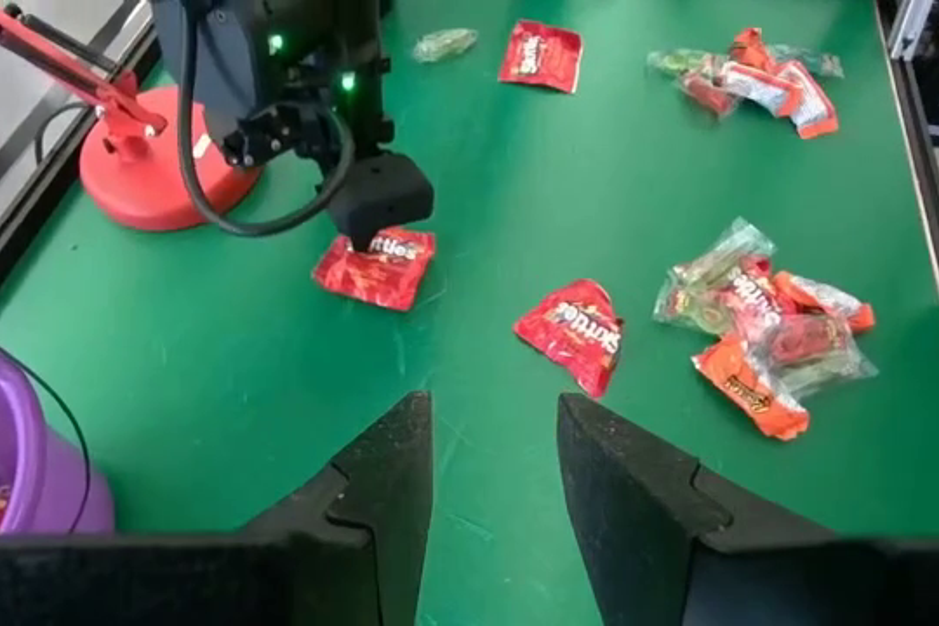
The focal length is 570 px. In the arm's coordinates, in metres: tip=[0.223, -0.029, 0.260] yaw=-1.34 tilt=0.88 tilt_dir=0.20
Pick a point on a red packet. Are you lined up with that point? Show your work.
Red packet: pixel (374, 277)
Spot straight below the gripper: (448, 571)
Gap right in the picture ≈ -0.056 m
Gap up in the picture ≈ 0.203 m
Picture right, in the arm's axes = (cos(yaw), sin(yaw)) = (cos(-1.34), sin(-1.34)) = (0.229, -0.973)
Picture up, in the arm's axes = (-sin(yaw), cos(yaw)) = (0.973, 0.229)
Move = gap right · picture right + gap up · picture up = -0.056 · (0.229, -0.973) + 0.203 · (0.973, 0.229) = (0.185, 0.101) m
New position = tip + move = (0.223, -0.029) + (0.185, 0.101) = (0.408, 0.072) m
Distance to move = √(0.185² + 0.101²) = 0.211 m
Lined up (within 0.02 m)? 0.211 ≥ 0.02, so no
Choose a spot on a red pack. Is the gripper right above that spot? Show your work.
Red pack: pixel (571, 327)
Spot straight below the gripper: (448, 571)
Gap right in the picture ≈ 0.088 m
Gap up in the picture ≈ 0.159 m
Picture right, in the arm's axes = (cos(yaw), sin(yaw)) = (cos(-1.34), sin(-1.34)) = (0.229, -0.973)
Picture up, in the arm's axes = (-sin(yaw), cos(yaw)) = (0.973, 0.229)
Move = gap right · picture right + gap up · picture up = 0.088 · (0.229, -0.973) + 0.159 · (0.973, 0.229) = (0.175, -0.049) m
New position = tip + move = (0.223, -0.029) + (0.175, -0.049) = (0.398, -0.078) m
Distance to move = √(0.175² + (-0.049)²) = 0.182 m
Lined up (within 0.02 m)? 0.182 ≥ 0.02, so no
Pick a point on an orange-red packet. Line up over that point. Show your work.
Orange-red packet: pixel (741, 376)
Spot straight below the gripper: (448, 571)
Gap right in the picture ≈ 0.198 m
Gap up in the picture ≈ 0.118 m
Picture right, in the arm's axes = (cos(yaw), sin(yaw)) = (cos(-1.34), sin(-1.34)) = (0.229, -0.973)
Picture up, in the arm's axes = (-sin(yaw), cos(yaw)) = (0.973, 0.229)
Move = gap right · picture right + gap up · picture up = 0.198 · (0.229, -0.973) + 0.118 · (0.973, 0.229) = (0.160, -0.166) m
New position = tip + move = (0.223, -0.029) + (0.160, -0.166) = (0.383, -0.195) m
Distance to move = √(0.160² + (-0.166)²) = 0.231 m
Lined up to begin with (within 0.02 m)? 0.231 ≥ 0.02, so no
